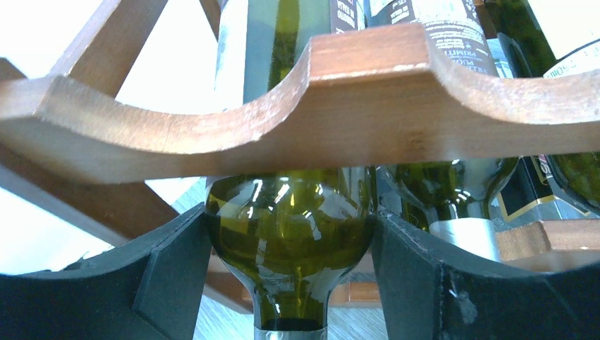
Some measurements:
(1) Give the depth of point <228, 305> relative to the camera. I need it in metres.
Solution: The camera is 0.249 metres from point <228, 305>.
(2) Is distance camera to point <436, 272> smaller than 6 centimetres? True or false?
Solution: False.
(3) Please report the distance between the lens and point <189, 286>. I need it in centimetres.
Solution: 10.7 centimetres.
